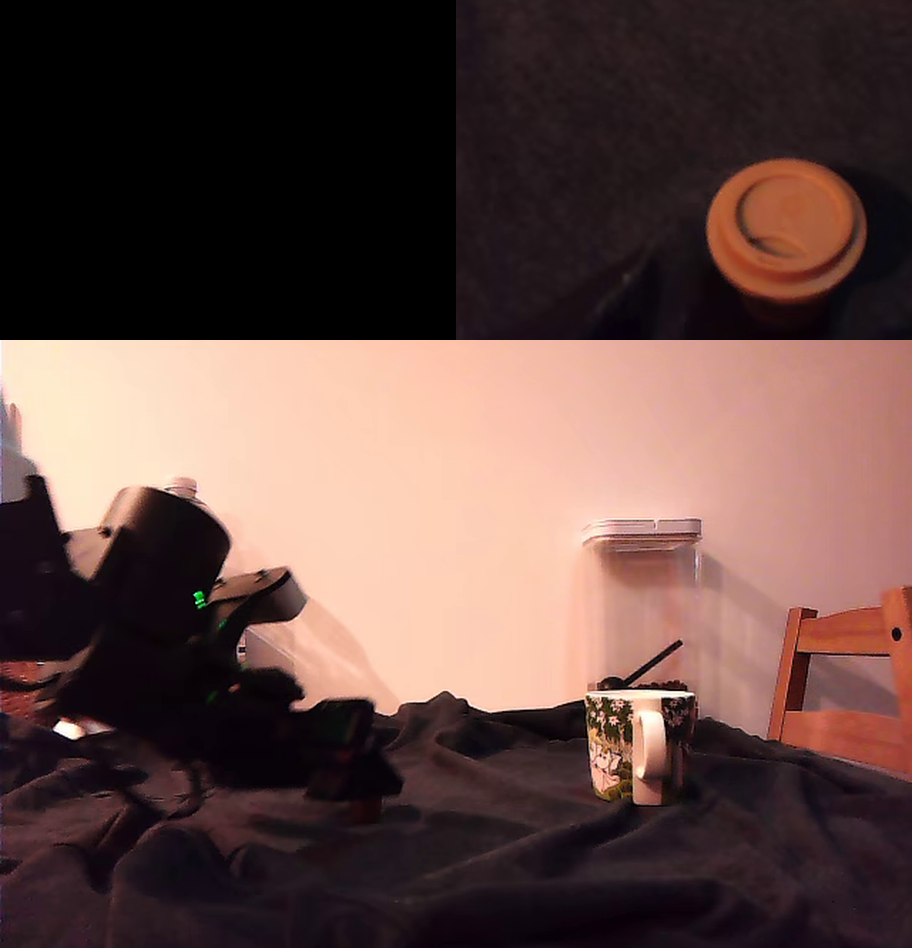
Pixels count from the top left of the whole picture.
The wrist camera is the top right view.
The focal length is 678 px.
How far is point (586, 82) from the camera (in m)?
0.200
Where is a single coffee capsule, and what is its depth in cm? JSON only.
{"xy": [784, 233], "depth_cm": 12.0}
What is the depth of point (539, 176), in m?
0.177
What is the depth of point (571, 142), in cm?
18.5
